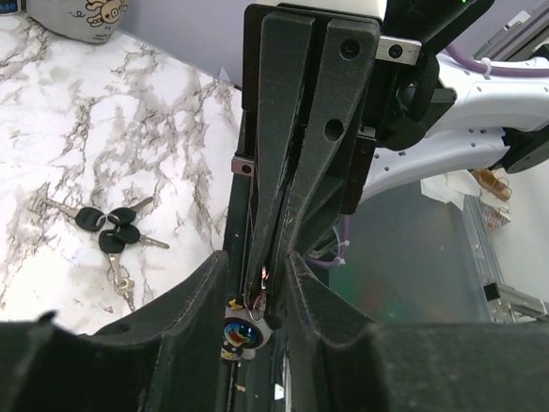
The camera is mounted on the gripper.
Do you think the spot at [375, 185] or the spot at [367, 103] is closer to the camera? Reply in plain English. Of the spot at [375, 185] and the spot at [367, 103], the shallower in depth is the spot at [367, 103].
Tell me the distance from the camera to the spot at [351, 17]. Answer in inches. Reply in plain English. The distance between the lens and the spot at [351, 17] is 6.2 in.
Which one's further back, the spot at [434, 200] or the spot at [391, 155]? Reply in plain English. Between the spot at [434, 200] and the spot at [391, 155], the one lying at greater depth is the spot at [434, 200].
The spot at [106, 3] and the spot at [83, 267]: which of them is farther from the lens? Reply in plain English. Between the spot at [106, 3] and the spot at [83, 267], the one lying at greater depth is the spot at [106, 3].
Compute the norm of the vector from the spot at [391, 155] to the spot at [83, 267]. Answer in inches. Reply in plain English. Between the spot at [391, 155] and the spot at [83, 267], the distance is 13.8 in.
